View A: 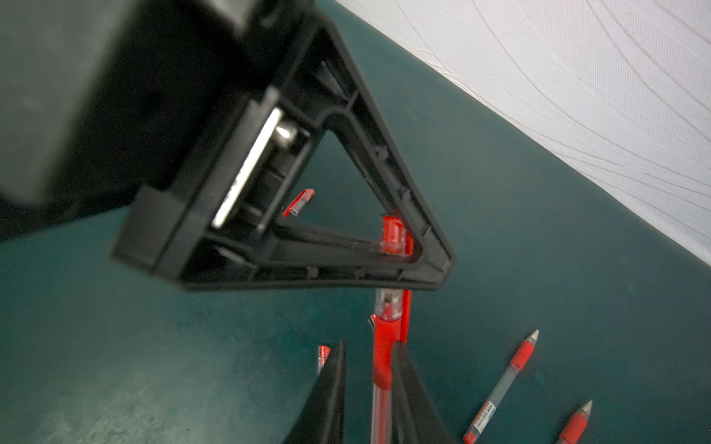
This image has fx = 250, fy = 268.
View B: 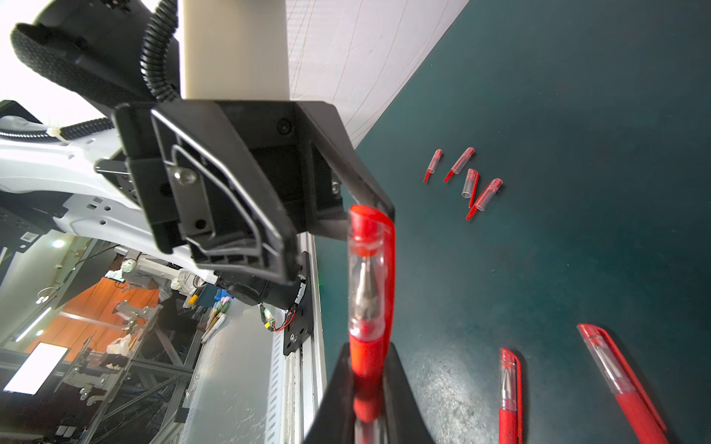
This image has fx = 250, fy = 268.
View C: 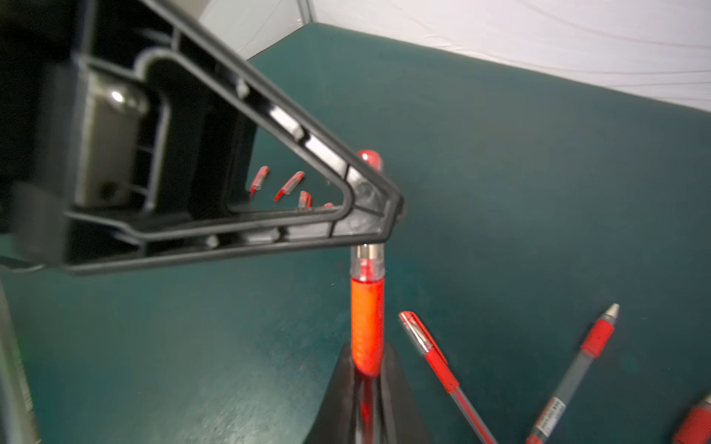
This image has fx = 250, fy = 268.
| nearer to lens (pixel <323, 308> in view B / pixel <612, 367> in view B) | Pixel <612, 367> in view B. |
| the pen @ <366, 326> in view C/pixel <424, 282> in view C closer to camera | The pen @ <366, 326> in view C. |
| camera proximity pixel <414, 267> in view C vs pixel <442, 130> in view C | Pixel <414, 267> in view C. |
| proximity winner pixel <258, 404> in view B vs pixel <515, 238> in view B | Pixel <515, 238> in view B. |
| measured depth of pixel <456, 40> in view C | 48.0 centimetres. |
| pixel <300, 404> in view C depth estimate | 20.2 centimetres. |
